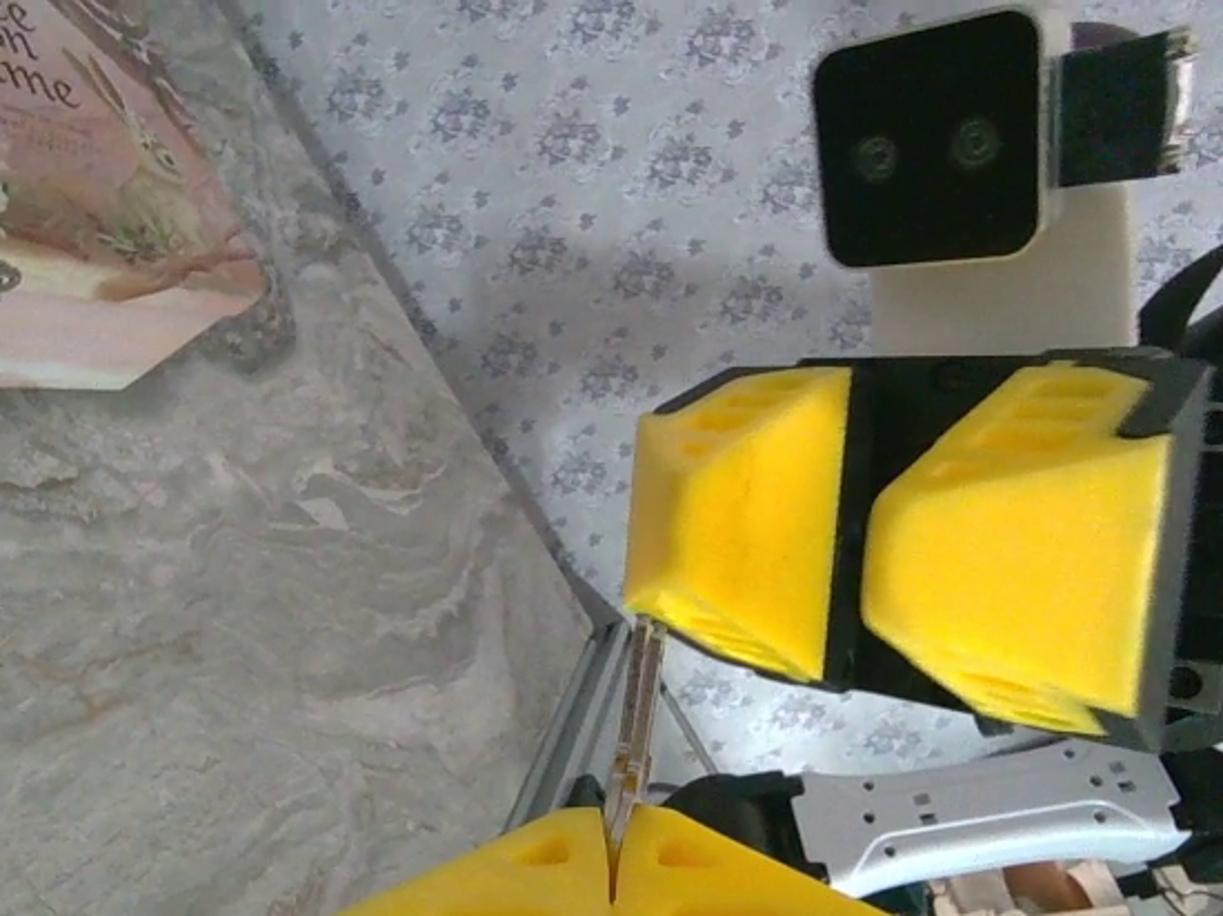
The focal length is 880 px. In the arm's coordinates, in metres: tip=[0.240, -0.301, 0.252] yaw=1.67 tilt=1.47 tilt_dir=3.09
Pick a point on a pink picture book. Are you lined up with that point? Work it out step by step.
Pink picture book: pixel (36, 138)
Going straight down, the gripper lands: left of the picture
Offset right in the picture ≈ -0.124 m (measured parallel to the ground, though from here the point appears right of the landing spot)
Offset up in the picture ≈ 0.249 m
Picture right, in the arm's axes = (cos(yaw), sin(yaw)) = (cos(1.67), sin(1.67)) = (-0.099, 0.995)
Picture up, in the arm's axes = (-sin(yaw), cos(yaw)) = (-0.995, -0.099)
Move = offset right · picture right + offset up · picture up = -0.124 · (-0.099, 0.995) + 0.249 · (-0.995, -0.099) = (-0.235, -0.148) m
Target = tip + move = (0.240, -0.301) + (-0.235, -0.148) = (0.005, -0.449) m
Distance to move = √((-0.235)² + (-0.148)²) = 0.278 m
Lined up (within 0.02 m)? 0.278 ≥ 0.02, so no
